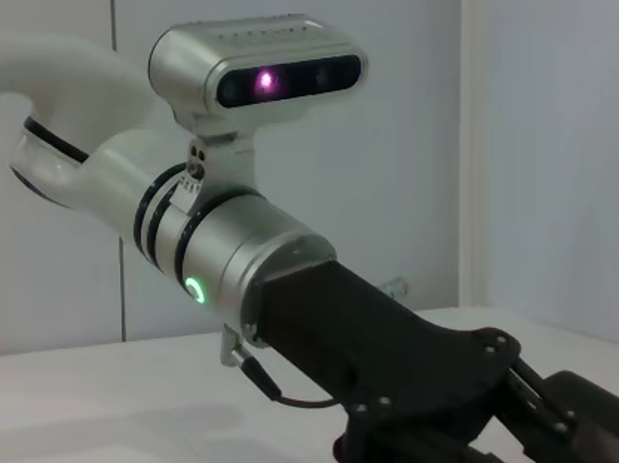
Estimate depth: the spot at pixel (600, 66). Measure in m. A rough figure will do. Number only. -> 0.76
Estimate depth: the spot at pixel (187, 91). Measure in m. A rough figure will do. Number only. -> 0.39
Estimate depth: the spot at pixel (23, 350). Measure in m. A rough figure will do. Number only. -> 0.78
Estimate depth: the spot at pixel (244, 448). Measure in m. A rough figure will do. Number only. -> 0.56
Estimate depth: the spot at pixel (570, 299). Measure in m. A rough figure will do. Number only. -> 0.84
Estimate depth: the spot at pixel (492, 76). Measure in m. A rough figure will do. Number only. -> 0.90
